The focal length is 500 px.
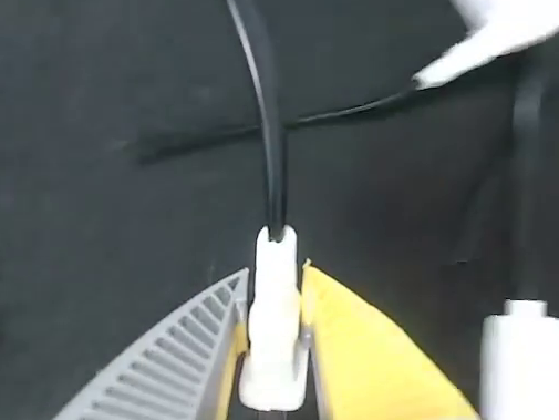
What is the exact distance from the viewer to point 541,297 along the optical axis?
23.4 centimetres

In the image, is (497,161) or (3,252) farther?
(497,161)

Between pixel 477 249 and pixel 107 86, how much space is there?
17.6 centimetres

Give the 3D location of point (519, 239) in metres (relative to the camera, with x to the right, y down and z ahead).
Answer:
(0.111, 0.014, 0.232)

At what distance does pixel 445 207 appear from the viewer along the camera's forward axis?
22.7cm

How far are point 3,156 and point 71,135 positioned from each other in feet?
0.089

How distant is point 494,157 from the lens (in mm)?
229

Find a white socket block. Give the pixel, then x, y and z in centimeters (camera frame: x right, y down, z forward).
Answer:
(527, 371), at (10.5, 6.8, 21.2)

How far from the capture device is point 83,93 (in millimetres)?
206

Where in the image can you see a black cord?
(264, 112)

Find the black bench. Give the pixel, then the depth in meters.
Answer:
(75, 167), 0.206 meters

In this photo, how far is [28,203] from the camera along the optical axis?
0.204 m

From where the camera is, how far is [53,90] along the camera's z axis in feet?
0.671

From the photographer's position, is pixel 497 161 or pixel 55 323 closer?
pixel 55 323

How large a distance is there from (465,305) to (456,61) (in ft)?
0.355

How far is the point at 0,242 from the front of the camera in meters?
0.202

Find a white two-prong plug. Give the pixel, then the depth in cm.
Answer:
(272, 334), 11.9 cm

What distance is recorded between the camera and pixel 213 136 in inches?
8.39

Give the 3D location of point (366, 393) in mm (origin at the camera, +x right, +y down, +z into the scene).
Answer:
(16, 33, 90)

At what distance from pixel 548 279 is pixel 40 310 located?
0.734ft
